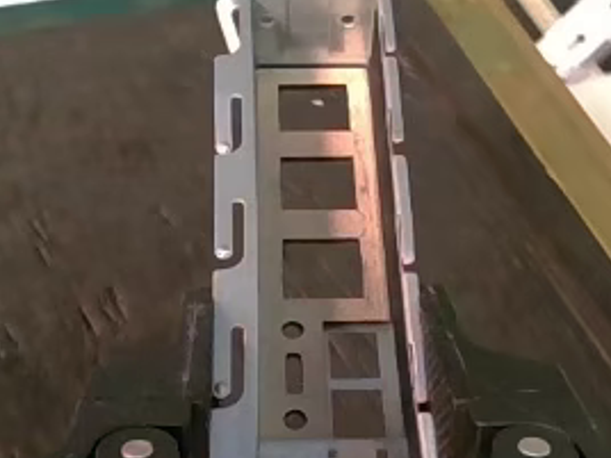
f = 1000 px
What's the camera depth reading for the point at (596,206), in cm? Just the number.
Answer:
40.8
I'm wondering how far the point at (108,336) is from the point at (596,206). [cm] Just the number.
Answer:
20.7
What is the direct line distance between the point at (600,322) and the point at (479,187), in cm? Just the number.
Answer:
7.0
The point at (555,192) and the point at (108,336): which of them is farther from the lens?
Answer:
point at (555,192)
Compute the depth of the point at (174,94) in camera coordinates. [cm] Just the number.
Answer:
37.9
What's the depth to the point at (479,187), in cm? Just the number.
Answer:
40.0
